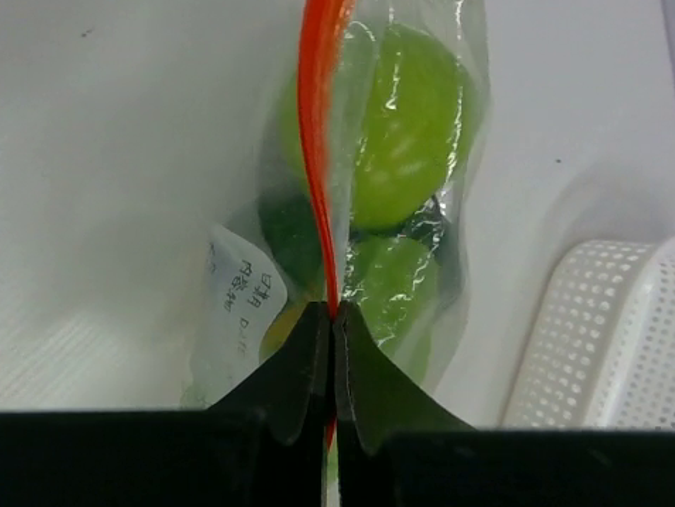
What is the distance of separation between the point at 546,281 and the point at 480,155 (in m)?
0.163

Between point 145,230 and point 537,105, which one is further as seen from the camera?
point 537,105

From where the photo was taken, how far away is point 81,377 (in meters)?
0.285

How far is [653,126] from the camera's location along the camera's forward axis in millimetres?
535

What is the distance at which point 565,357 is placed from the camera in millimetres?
455

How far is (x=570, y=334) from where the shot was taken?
17.93 inches

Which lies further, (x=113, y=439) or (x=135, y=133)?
(x=135, y=133)

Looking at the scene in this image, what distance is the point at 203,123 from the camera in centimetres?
28.6

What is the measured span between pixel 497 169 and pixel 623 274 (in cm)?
12.8

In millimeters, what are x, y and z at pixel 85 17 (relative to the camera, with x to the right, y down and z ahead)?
(-113, -106, 244)

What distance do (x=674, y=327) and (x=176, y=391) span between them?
0.524 meters

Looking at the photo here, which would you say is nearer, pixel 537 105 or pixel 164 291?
pixel 164 291

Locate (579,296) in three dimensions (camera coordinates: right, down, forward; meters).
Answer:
(0.199, 0.035, 0.457)

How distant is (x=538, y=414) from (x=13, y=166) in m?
0.425

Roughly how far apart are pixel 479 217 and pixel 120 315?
0.876 ft

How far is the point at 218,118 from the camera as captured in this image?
290 mm

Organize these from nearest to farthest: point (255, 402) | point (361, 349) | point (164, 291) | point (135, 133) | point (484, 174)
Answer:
point (255, 402) → point (361, 349) → point (135, 133) → point (164, 291) → point (484, 174)

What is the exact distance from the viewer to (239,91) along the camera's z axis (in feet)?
0.961

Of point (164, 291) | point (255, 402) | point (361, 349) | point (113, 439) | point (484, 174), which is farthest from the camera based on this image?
point (484, 174)

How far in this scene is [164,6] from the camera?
26.1cm

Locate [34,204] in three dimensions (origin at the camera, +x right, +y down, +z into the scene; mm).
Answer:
(-140, -23, 252)

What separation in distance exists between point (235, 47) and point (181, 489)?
285 mm

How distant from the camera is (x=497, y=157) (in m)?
0.419
